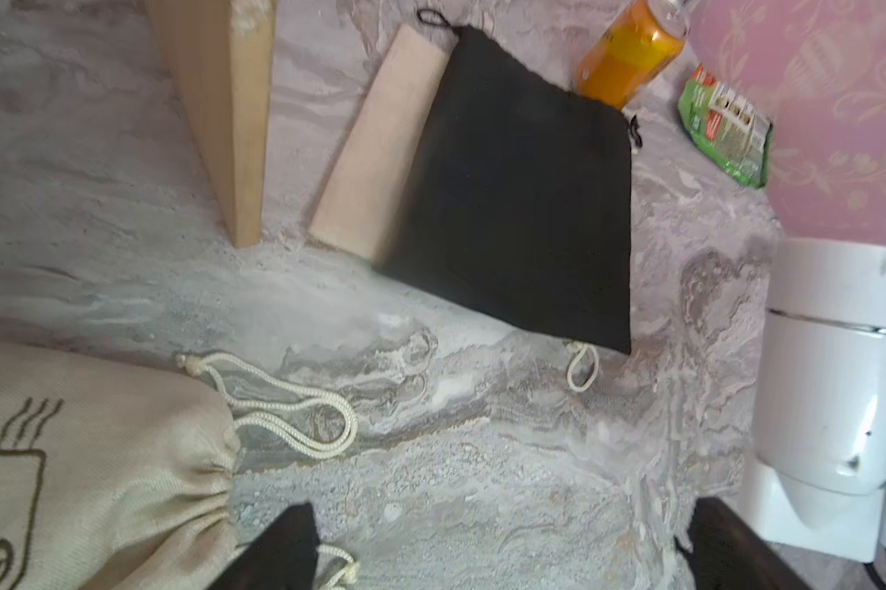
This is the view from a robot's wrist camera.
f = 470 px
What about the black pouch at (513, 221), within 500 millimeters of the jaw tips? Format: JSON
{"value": true}
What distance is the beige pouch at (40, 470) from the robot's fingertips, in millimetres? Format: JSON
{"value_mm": 203}
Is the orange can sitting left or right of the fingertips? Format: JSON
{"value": "right"}
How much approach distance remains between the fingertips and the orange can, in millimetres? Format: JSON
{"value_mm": 400}
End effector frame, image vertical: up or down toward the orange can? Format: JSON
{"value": "up"}
